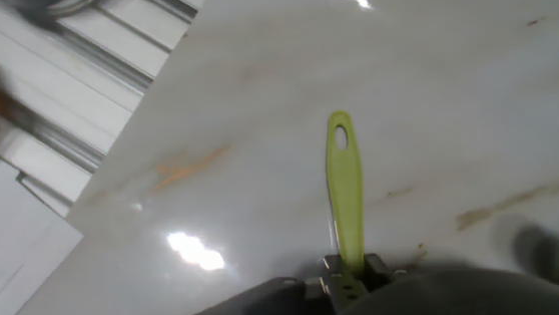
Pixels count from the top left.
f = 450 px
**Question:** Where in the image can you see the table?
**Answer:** column 449, row 99

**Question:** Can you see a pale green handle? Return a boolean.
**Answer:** true

